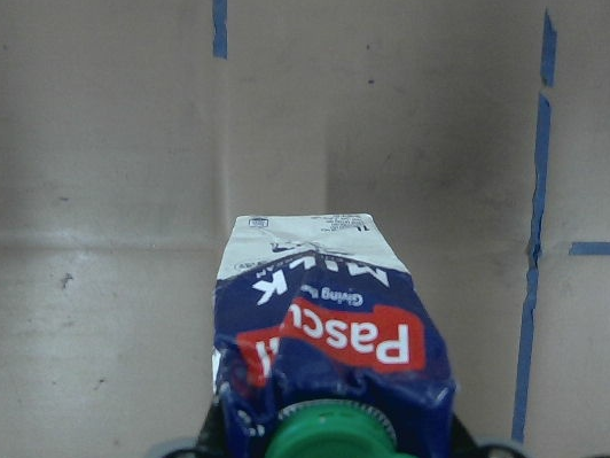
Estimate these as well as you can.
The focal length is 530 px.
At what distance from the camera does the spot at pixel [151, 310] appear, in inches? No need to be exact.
16 inches from the camera.
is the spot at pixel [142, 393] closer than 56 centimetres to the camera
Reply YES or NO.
YES
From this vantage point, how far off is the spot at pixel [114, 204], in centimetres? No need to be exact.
It's 39 centimetres away.
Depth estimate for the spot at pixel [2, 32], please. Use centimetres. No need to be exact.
36 centimetres or so.
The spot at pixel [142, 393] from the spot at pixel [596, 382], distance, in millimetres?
The distance is about 357 millimetres.
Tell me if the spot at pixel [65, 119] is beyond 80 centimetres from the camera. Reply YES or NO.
NO
